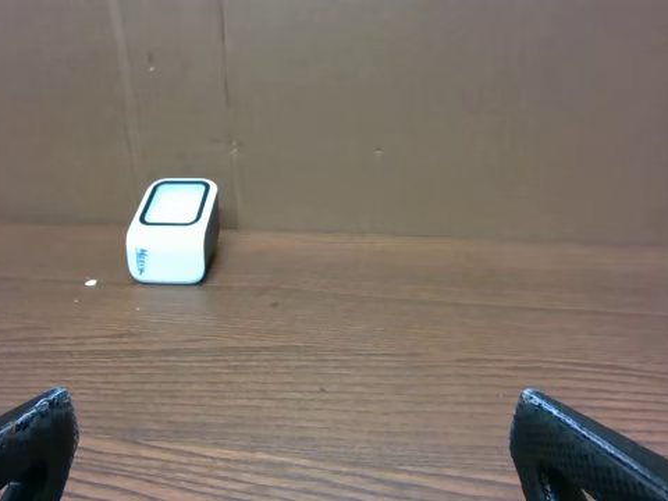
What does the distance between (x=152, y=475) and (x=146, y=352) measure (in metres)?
0.13

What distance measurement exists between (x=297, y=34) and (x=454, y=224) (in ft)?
1.05

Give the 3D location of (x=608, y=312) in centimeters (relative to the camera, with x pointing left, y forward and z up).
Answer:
(-27.4, 47.8, -6.2)

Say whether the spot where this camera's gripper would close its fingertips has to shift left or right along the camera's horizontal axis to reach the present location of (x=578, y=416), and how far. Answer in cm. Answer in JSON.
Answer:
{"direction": "right", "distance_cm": 5.1}

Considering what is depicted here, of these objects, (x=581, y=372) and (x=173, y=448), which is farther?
(x=581, y=372)

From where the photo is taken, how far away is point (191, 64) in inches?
22.04

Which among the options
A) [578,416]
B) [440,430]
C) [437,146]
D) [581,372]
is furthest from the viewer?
[437,146]

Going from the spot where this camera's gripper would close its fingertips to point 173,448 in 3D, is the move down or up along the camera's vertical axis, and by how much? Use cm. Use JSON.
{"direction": "down", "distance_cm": 10.2}

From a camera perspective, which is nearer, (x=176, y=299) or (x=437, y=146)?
(x=176, y=299)

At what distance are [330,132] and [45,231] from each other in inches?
17.39

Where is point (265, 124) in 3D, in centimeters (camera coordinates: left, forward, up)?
(9.1, 58.8, 16.6)

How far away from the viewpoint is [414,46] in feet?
1.77

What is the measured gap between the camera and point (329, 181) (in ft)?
2.02

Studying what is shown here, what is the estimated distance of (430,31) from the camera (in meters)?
0.53

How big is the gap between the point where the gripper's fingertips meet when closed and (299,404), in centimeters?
26.4

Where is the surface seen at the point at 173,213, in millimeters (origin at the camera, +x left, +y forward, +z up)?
(185, 505, 42)

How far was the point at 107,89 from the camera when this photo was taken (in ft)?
1.90

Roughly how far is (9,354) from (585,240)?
68.1cm

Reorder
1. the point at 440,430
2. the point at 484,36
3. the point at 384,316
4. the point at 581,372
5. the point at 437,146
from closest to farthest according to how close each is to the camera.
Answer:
the point at 440,430, the point at 581,372, the point at 384,316, the point at 484,36, the point at 437,146

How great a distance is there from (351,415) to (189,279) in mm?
254

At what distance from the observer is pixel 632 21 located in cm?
51.9

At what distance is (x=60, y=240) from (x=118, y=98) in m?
0.22

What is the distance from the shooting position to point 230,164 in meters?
0.61

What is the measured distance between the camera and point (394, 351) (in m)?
0.41

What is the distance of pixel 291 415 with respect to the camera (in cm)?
33.3

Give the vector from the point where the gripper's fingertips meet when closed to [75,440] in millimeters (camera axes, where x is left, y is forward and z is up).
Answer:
(46, -2, -7)

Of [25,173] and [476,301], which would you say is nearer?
[476,301]
